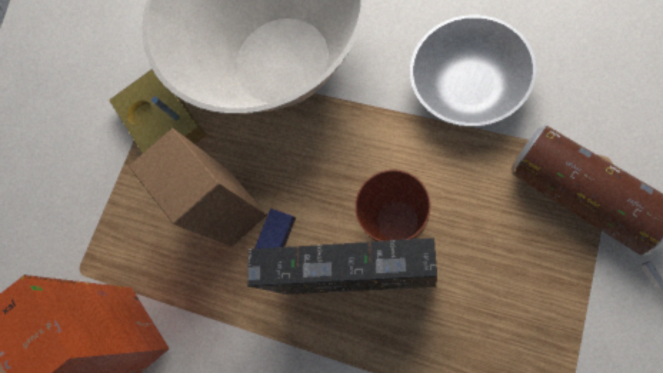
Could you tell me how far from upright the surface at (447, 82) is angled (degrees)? approx. 90°
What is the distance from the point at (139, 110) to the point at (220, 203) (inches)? approx. 7.9 in
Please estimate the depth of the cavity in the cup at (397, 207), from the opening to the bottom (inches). approx. 2.4 in
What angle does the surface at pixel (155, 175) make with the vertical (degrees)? approx. 90°
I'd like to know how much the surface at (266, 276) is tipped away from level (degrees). approx. 1°
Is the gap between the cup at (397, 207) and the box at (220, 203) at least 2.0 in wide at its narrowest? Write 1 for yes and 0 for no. 1
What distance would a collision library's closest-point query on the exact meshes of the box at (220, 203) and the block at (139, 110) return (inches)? approx. 2.0 in
